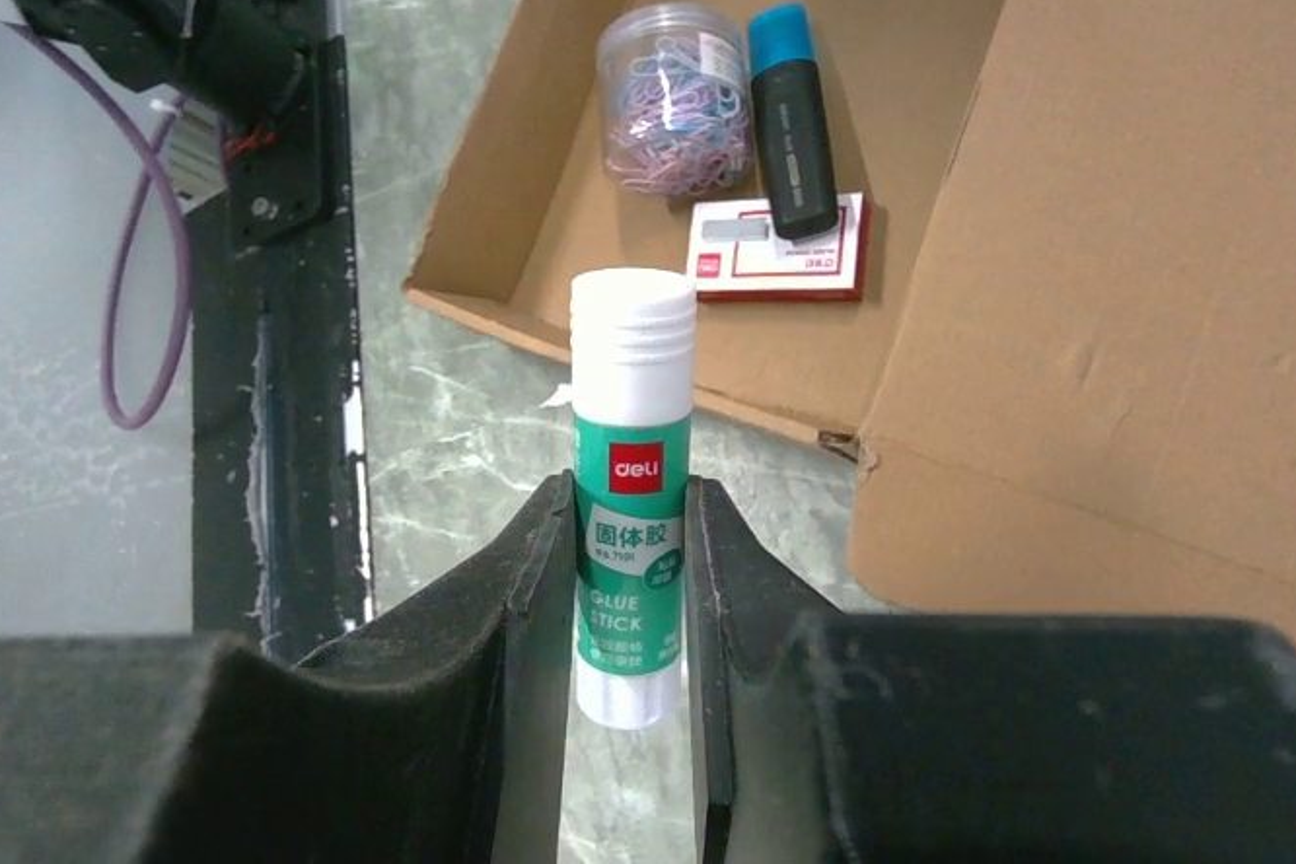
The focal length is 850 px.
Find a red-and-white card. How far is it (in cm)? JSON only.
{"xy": [779, 275], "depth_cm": 31.5}
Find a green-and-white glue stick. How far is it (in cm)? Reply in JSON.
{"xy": [633, 376], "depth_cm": 12.8}
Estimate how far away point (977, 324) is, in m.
0.242
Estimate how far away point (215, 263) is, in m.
0.483
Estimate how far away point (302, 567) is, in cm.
40.8
